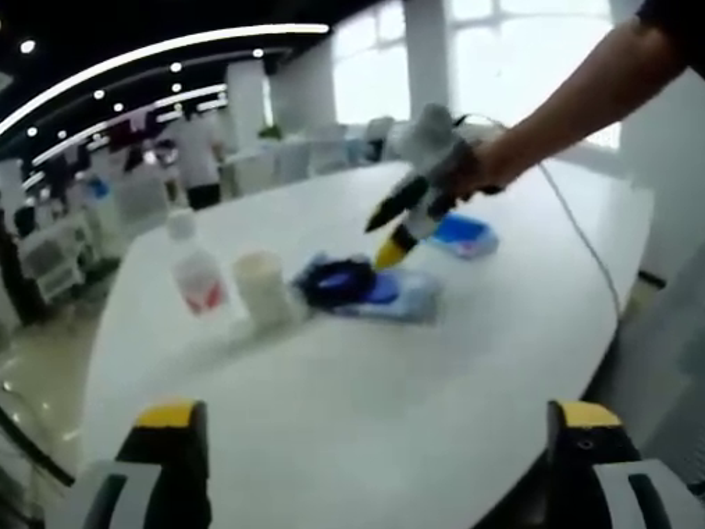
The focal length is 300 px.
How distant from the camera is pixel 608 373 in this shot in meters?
0.234

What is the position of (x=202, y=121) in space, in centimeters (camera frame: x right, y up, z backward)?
(-140.0, 132.6, -224.9)

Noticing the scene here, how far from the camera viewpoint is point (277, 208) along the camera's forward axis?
2.886ft

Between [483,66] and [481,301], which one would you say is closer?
[481,301]

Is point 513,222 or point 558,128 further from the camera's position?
point 513,222

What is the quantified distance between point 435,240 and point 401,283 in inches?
6.78

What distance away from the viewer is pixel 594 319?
0.993ft

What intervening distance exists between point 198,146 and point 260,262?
2.566m

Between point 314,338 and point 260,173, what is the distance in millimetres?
3074

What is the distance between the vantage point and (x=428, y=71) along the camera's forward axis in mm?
2692

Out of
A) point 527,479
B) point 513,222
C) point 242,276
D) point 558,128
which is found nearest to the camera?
point 527,479

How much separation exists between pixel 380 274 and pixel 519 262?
0.252 metres

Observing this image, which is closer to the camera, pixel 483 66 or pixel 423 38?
pixel 483 66

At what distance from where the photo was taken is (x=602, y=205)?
2.403 feet

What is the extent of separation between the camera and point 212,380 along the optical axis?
0.978 ft

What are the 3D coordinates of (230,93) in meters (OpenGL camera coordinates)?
(-2.383, 3.277, -4.638)

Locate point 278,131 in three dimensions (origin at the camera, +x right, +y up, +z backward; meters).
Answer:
(-0.965, 1.713, -3.462)

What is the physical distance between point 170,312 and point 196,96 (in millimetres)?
6460

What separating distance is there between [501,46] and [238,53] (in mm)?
4459

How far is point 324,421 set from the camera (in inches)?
9.69

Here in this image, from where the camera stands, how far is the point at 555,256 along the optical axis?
0.465m

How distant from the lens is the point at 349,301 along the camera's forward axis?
397 mm

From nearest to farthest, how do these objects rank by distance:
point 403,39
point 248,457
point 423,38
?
point 248,457 → point 423,38 → point 403,39
